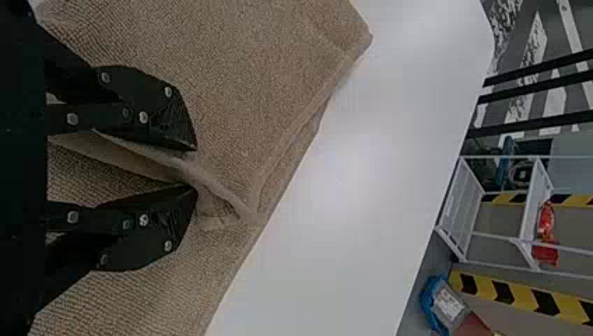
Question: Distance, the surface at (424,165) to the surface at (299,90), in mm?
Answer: Around 216 mm, point to point.

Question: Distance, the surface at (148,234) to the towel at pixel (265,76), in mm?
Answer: Around 153 mm, point to point.

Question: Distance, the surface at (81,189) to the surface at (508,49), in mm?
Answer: Around 3577 mm, point to point.

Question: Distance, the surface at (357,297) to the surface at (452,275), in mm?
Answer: Around 1957 mm, point to point.

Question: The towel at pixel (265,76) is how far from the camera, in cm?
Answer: Roughly 25.0 cm from the viewpoint.

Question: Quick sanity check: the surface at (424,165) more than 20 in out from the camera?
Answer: No

